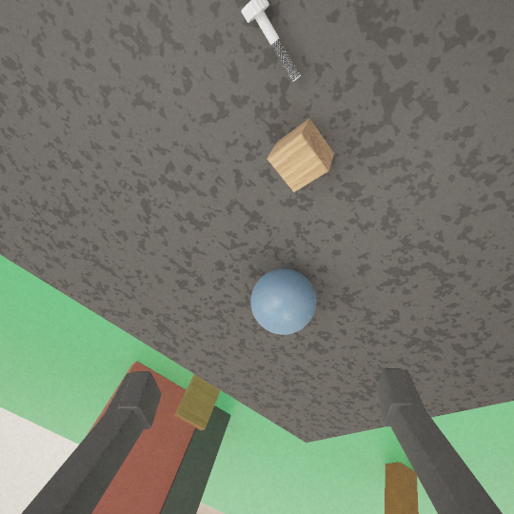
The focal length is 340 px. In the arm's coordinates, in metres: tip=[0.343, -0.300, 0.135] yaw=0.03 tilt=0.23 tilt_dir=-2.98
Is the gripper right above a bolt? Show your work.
Bolt: pixel (268, 32)
Going straight down, the gripper lands at: (325, 184)
Offset right in the image: about -0.035 m
Offset up in the image: about 0.093 m
Image right, in the arm's axes = (cos(yaw), sin(yaw)) = (cos(0.03), sin(0.03)) = (1.000, 0.030)
Image up, in the arm's axes = (-sin(yaw), cos(yaw)) = (-0.030, 1.000)
Move = offset right * image right + offset up * image up = -0.035 * (1.000, 0.030) + 0.093 * (-0.030, 1.000) = (-0.038, 0.092) m
New position = tip + move = (0.343, -0.300) + (-0.038, 0.092) = (0.305, -0.208) m
Distance to move = sqrt((-0.038)^2 + 0.092^2) = 0.100 m
Lined up (within 0.02 m)? 0.100 >= 0.02, so no
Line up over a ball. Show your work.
Ball: pixel (283, 301)
Going straight down, the gripper lands at: (325, 184)
Offset right in the image: about -0.023 m
Offset up in the image: about -0.080 m
Image right, in the arm's axes = (cos(yaw), sin(yaw)) = (cos(0.03), sin(0.03)) = (1.000, 0.030)
Image up, in the arm's axes = (-sin(yaw), cos(yaw)) = (-0.030, 1.000)
Move = offset right * image right + offset up * image up = -0.023 * (1.000, 0.030) + (-0.080) * (-0.030, 1.000) = (-0.021, -0.081) m
New position = tip + move = (0.343, -0.300) + (-0.021, -0.081) = (0.322, -0.381) m
Distance to move = sqrt((-0.021)^2 + (-0.081)^2) = 0.084 m
Lined up already (within 0.02 m)? 0.084 >= 0.02, so no
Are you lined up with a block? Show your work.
Block: pixel (301, 156)
Going straight down, the gripper lands at: (325, 184)
Offset right in the image: about -0.013 m
Offset up in the image: about 0.032 m
Image right, in the arm's axes = (cos(yaw), sin(yaw)) = (cos(0.03), sin(0.03)) = (1.000, 0.030)
Image up, in the arm's axes = (-sin(yaw), cos(yaw)) = (-0.030, 1.000)
Move = offset right * image right + offset up * image up = -0.013 * (1.000, 0.030) + 0.032 * (-0.030, 1.000) = (-0.014, 0.032) m
New position = tip + move = (0.343, -0.300) + (-0.014, 0.032) = (0.329, -0.268) m
Distance to move = sqrt((-0.014)^2 + 0.032^2) = 0.035 m
Lined up (within 0.02 m)? 0.035 >= 0.02, so no
